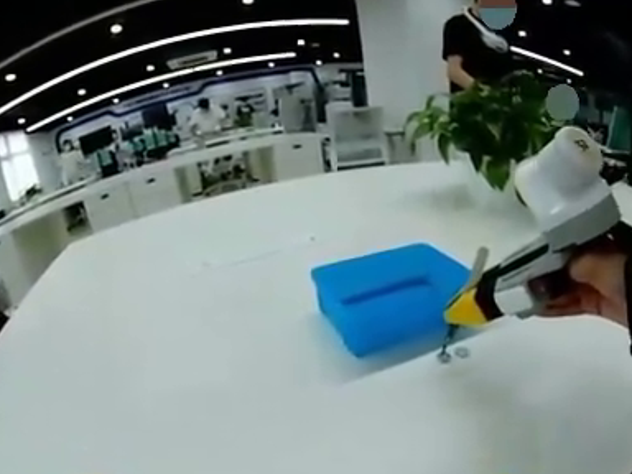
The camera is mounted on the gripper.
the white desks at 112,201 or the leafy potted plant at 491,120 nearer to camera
The leafy potted plant is in front.
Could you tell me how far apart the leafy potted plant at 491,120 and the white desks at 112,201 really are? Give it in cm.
About 259.3 centimetres apart.
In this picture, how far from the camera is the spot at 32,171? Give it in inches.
It's about 179.6 inches away.
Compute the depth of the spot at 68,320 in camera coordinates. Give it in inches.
About 18.8 inches from the camera.
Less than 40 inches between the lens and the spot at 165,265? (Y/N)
Y
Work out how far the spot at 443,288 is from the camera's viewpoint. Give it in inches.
Depth: 16.7 inches.
